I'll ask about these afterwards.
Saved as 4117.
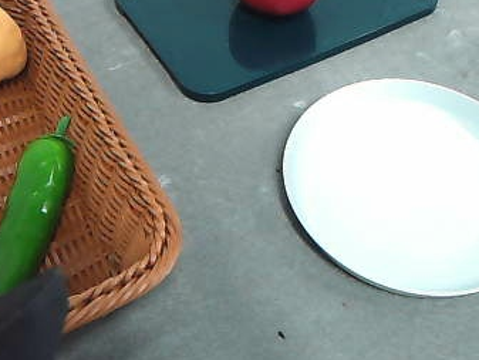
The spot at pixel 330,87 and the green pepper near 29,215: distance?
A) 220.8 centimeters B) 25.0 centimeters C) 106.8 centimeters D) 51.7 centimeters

B)

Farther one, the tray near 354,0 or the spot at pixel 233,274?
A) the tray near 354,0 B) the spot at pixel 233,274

A)

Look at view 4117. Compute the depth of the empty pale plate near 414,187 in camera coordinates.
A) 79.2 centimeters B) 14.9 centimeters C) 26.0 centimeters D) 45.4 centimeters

D)

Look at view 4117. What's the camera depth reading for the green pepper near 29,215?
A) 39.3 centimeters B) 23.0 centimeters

A)

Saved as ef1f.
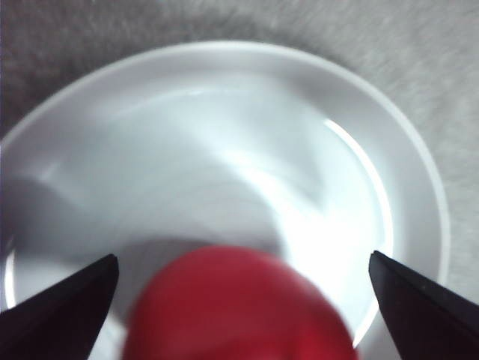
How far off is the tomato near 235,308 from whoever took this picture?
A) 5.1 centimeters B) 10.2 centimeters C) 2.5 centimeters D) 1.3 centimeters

B)

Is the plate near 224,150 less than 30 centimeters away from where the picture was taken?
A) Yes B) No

A)

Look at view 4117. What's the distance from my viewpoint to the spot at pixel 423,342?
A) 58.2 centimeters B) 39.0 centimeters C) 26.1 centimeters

B)

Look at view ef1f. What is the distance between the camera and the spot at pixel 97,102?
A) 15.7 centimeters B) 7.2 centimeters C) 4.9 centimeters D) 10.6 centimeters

D)

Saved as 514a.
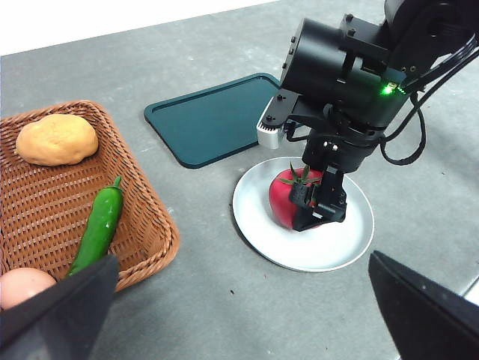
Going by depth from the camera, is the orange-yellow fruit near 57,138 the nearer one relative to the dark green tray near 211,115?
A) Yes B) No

A)

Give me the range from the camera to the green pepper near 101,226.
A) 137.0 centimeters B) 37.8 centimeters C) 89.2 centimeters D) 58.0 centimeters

B)

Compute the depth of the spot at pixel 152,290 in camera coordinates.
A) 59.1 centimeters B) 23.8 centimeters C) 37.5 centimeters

C)

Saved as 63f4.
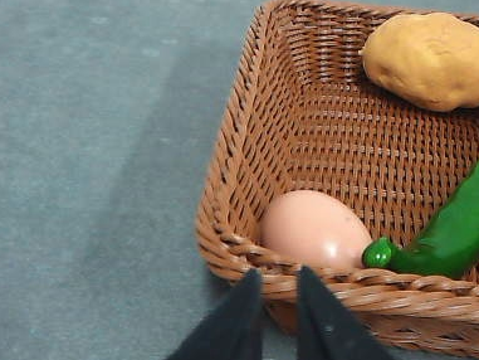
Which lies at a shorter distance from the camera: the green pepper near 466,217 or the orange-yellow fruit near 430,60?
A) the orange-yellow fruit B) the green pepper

B)

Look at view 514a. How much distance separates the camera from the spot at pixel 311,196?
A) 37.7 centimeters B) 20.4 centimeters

A)

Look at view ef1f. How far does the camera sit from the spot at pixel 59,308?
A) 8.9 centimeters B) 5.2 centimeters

A)

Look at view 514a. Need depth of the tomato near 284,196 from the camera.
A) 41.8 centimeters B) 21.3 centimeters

A)

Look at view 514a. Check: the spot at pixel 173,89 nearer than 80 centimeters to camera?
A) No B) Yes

B)

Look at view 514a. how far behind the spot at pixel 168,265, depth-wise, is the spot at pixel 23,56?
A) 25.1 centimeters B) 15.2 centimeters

A)

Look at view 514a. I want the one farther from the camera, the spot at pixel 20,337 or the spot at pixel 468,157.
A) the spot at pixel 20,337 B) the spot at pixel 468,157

B)

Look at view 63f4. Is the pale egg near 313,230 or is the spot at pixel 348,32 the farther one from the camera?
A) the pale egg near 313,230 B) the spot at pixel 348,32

B)

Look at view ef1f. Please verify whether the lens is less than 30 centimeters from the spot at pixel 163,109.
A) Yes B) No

A)

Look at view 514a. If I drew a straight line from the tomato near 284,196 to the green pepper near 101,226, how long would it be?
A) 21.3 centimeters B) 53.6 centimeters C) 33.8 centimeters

A)

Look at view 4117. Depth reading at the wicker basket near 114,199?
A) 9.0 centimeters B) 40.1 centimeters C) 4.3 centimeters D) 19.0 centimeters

B)

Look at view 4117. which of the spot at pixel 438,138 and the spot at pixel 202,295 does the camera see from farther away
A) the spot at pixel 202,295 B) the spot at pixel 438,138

B)

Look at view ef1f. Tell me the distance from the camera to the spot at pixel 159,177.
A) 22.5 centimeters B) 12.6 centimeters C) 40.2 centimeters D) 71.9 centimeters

B)

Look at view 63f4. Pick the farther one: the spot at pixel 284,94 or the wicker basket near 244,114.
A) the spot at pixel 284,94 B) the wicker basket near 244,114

A)

